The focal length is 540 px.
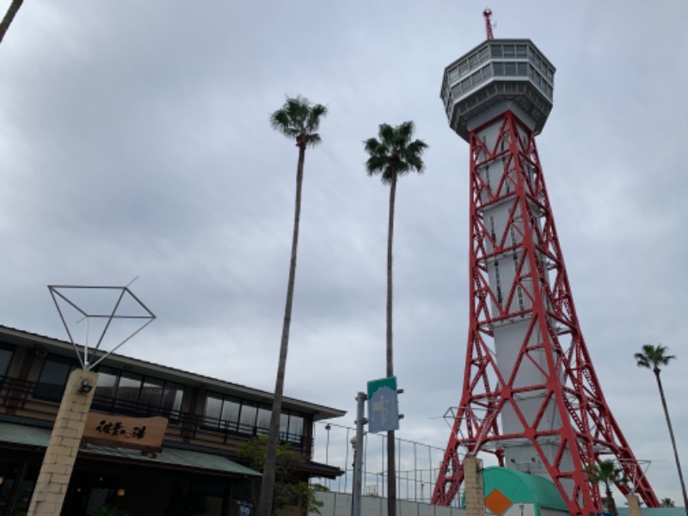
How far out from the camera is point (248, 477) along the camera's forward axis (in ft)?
85.0

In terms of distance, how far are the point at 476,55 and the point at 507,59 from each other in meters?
4.18

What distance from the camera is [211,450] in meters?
29.7

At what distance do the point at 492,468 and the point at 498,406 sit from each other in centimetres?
965

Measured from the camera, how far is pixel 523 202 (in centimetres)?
5609

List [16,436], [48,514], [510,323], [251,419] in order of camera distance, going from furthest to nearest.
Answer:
[510,323] → [251,419] → [16,436] → [48,514]

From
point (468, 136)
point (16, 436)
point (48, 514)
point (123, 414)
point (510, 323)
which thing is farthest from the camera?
point (468, 136)

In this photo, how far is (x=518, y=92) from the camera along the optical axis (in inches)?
2522

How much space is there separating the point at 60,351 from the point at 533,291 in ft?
136

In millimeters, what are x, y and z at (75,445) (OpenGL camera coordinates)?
(-6937, -4850, -14008)

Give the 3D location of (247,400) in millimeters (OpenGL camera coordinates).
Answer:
(-5989, -8810, -33594)

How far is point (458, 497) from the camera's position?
155 ft

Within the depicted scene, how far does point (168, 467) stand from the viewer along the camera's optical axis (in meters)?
23.1

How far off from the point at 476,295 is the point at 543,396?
12606 mm

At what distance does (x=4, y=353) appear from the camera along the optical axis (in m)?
25.2

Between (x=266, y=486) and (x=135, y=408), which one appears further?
(x=135, y=408)

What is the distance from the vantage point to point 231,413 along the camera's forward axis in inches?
1281

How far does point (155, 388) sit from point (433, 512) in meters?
20.7

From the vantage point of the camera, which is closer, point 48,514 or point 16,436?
point 48,514

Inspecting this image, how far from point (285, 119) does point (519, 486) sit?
31.0 meters

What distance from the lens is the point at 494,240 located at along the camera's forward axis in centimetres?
5909

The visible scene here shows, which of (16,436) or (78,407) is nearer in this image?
(78,407)

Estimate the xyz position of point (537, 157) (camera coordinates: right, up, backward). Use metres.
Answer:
(23.15, 12.01, -65.06)
